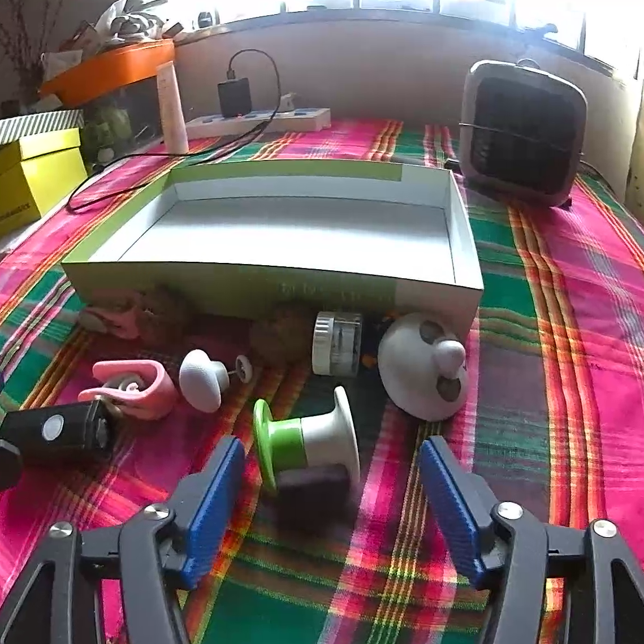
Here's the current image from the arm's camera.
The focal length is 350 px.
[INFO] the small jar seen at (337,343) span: 3 centimetres
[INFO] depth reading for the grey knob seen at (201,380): 13 centimetres
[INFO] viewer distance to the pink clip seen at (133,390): 13 centimetres
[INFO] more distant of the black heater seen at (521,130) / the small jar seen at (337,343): The black heater
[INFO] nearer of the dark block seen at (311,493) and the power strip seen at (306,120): The dark block
